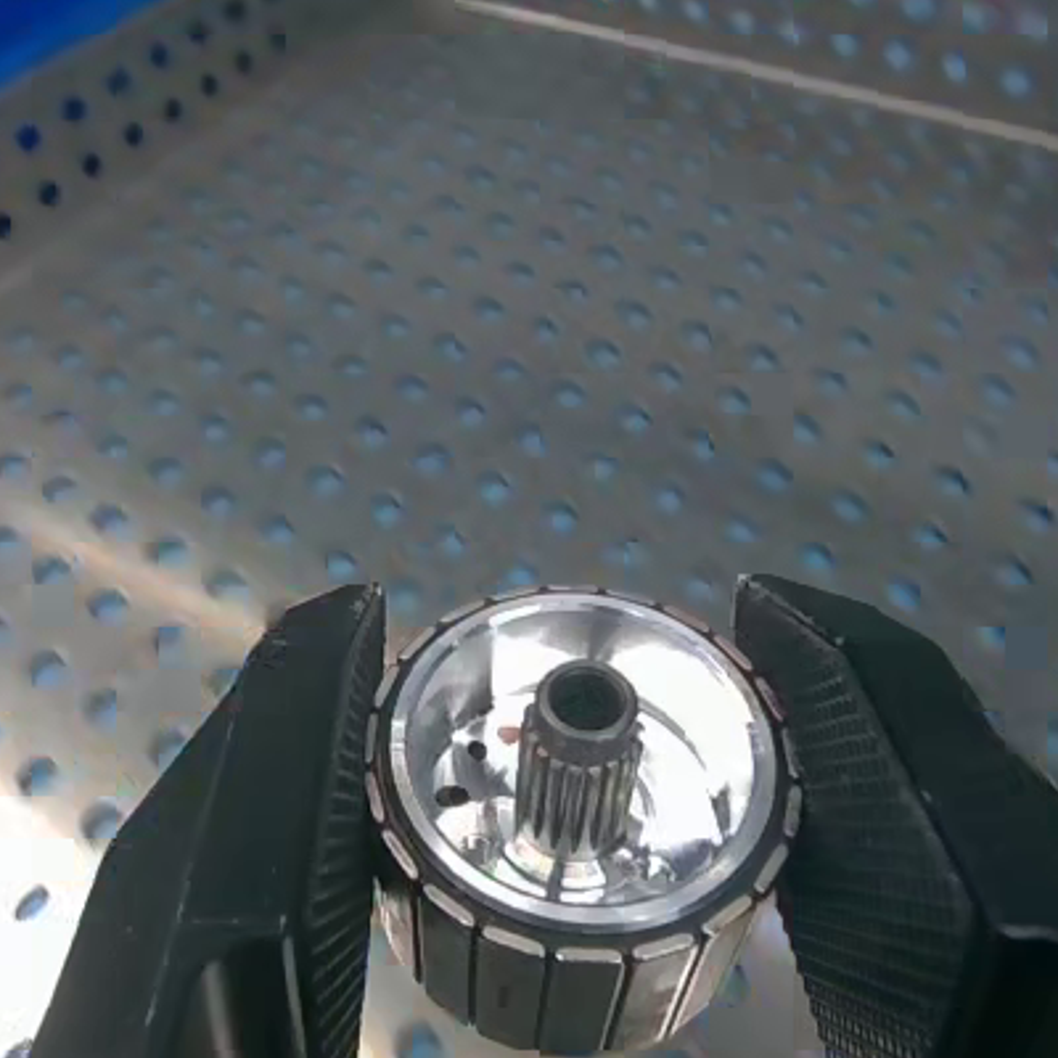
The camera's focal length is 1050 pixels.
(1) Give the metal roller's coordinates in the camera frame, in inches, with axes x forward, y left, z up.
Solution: (3.1, -0.4, -1.0)
